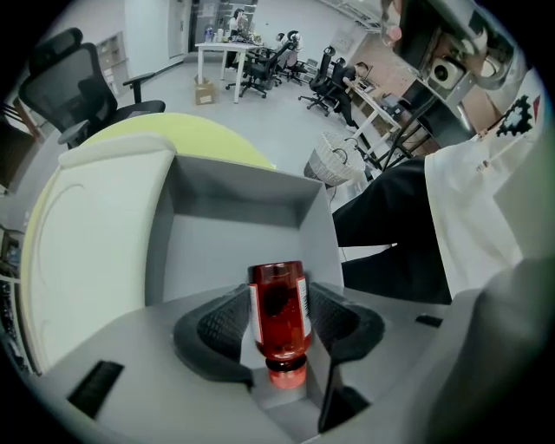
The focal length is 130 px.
### How much distance lies between point (212, 124) and point (339, 125), point to point, in m? Answer in a sentence.
The 3D distance between point (212, 124) and point (339, 125) comes to 2.60 metres.

### Let me check the distance from point (351, 132) to point (302, 151). Give it in m. Answer in a sentence.
The direct distance between point (351, 132) and point (302, 151) works out to 1.54 metres.

### Which sits further from the lens, point (351, 132) or point (212, 124)? Answer in a sentence.
Of point (212, 124) and point (351, 132), the one sitting further away is point (351, 132).

